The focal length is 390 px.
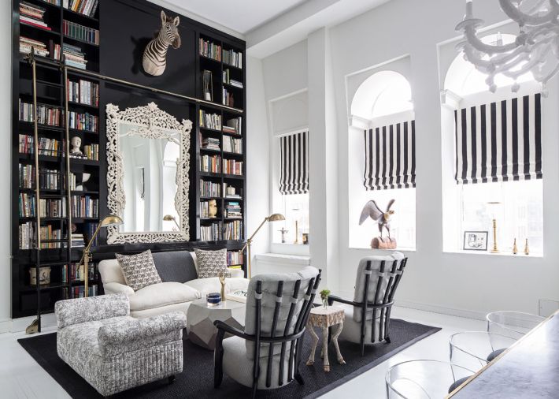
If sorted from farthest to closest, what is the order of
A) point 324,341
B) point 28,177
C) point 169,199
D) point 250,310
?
1. point 169,199
2. point 28,177
3. point 324,341
4. point 250,310

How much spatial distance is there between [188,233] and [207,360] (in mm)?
2980

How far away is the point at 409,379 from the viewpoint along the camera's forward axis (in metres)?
1.05

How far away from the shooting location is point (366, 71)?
244 inches

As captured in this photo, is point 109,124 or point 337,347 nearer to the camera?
point 337,347

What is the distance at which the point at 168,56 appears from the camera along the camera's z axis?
623 centimetres

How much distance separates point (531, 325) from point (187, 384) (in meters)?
2.47

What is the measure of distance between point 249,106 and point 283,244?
2.74 meters

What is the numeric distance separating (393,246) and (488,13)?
3.37 m

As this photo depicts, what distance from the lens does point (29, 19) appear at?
4.79 metres

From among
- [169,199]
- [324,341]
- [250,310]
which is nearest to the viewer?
[250,310]

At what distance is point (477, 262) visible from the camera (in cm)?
494

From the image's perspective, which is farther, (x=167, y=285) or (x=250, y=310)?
(x=167, y=285)

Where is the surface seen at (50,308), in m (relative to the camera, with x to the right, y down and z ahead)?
(-2.86, 1.36, 4.84)

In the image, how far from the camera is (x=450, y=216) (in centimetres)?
541

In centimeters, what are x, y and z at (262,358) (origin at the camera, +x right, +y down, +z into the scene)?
(-12, 113, 276)

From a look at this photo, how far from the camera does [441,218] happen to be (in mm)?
5258

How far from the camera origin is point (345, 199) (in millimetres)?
6410

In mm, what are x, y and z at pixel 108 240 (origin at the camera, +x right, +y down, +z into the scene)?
(-2392, 566, 5402)

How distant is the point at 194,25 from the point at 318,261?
4459 mm

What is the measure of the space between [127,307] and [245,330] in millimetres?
1726

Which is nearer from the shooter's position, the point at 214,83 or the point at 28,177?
the point at 28,177

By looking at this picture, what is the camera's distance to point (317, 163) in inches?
254
